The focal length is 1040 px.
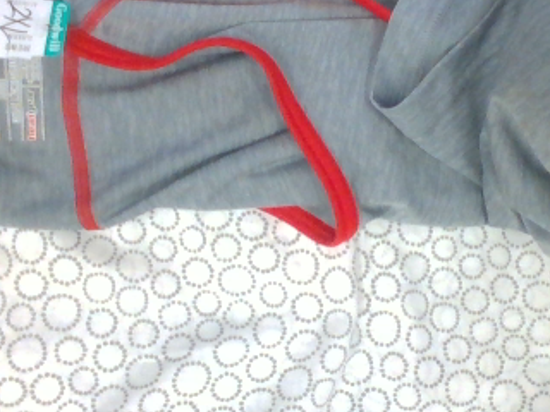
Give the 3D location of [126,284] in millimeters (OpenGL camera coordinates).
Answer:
(-70, -37, -501)

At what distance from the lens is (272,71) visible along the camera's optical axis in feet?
1.560

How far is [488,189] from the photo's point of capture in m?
0.481

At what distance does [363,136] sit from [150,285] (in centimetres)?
12.3

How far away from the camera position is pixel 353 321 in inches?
19.71

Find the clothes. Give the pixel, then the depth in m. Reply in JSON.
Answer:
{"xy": [380, 93], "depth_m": 0.482}

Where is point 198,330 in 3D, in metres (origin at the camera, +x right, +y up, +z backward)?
(-0.036, -0.059, -0.500)

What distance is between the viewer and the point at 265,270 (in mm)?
500

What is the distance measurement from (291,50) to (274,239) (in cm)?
9.1

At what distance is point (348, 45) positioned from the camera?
484 mm

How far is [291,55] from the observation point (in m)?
0.482

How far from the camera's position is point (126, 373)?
0.502m

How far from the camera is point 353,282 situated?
19.68 inches

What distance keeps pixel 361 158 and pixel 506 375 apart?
126 millimetres

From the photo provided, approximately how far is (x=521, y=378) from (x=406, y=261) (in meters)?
0.078
